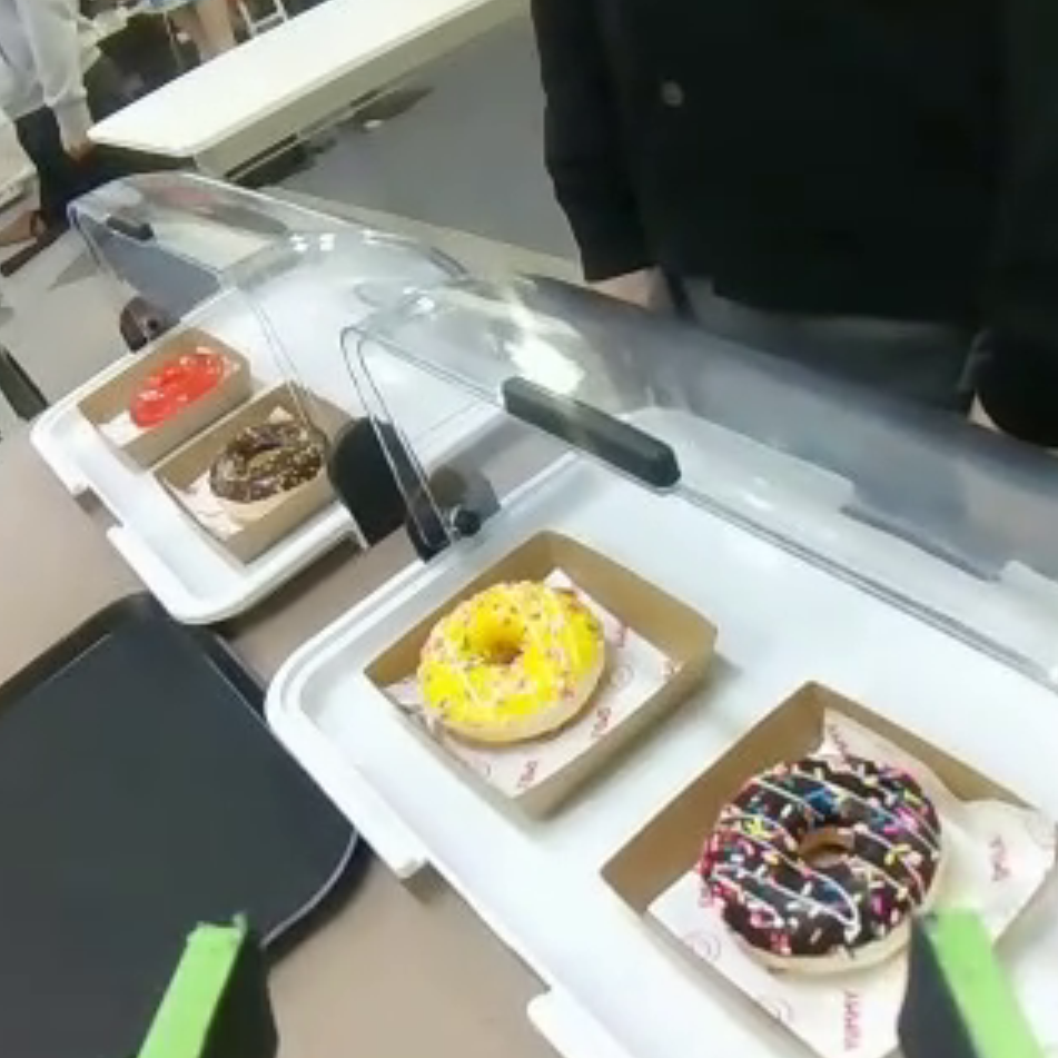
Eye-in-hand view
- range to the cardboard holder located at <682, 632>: 0.554 metres
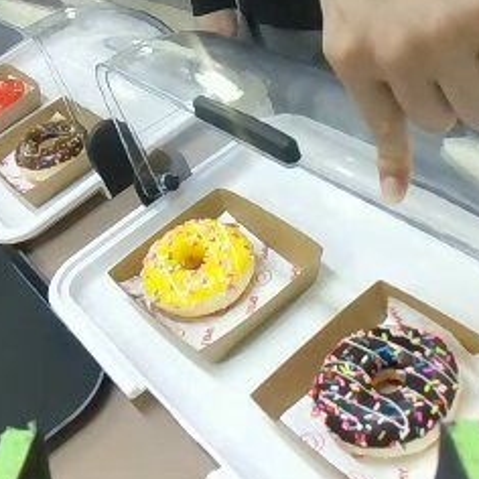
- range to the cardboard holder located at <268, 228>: 0.587 metres
